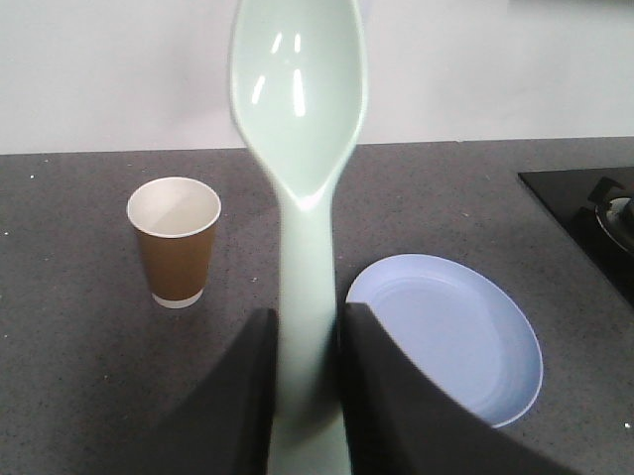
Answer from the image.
Q1. How far off is pixel x=160, y=121 from whoever took this picture, in centimetres?
A1. Approximately 72.0 centimetres.

Q2. Report the depth value at pixel x=448, y=32. Give it in centimetres.
A2. Approximately 74.4 centimetres.

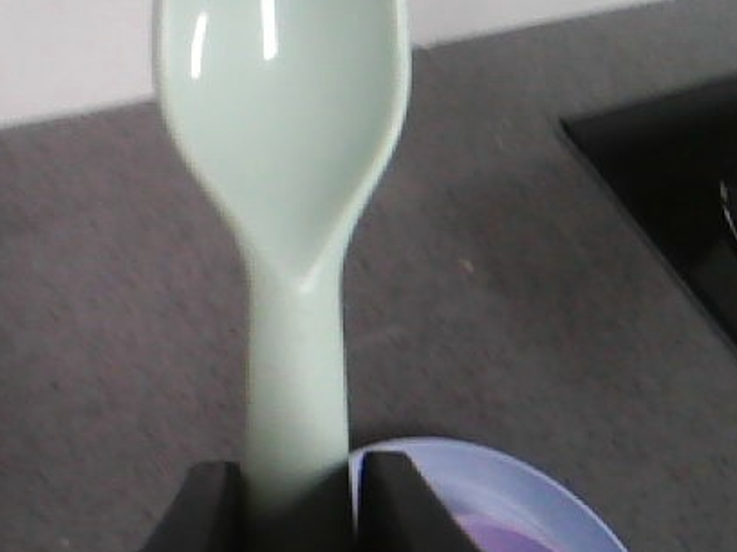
Q3. How far off is pixel x=441, y=51 from whoever took this picture, in centimetres?
A3. Approximately 68.7 centimetres.

Q4. Report the depth value at pixel x=595, y=276. Give it in centimetres.
A4. Approximately 60.1 centimetres.

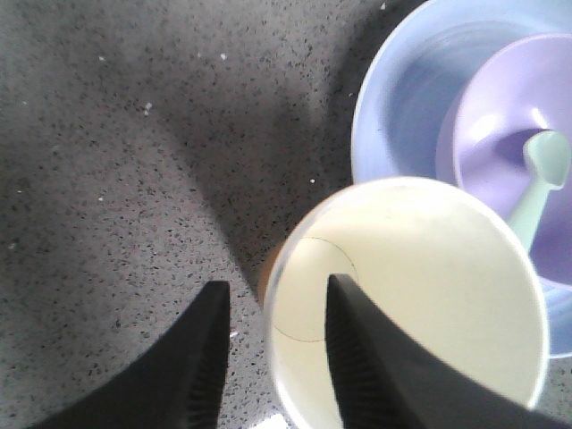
Q5. How far off is pixel x=427, y=242 from whoever took this picture, in centimetres?
A5. Approximately 17.6 centimetres.

Q6. Report the depth value at pixel x=65, y=186. Give it in centimetres.
A6. Approximately 24.3 centimetres.

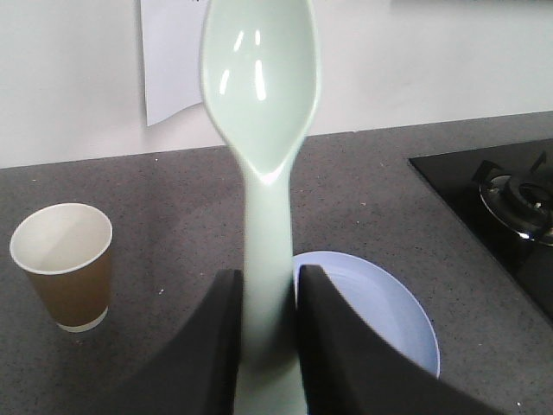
Q7. How far off is pixel x=365, y=66 from whoever took this picture, in centimetres?
A7. Approximately 75.9 centimetres.

Q8. Report the depth value at pixel x=159, y=169. Give it in centimetres.
A8. Approximately 69.8 centimetres.

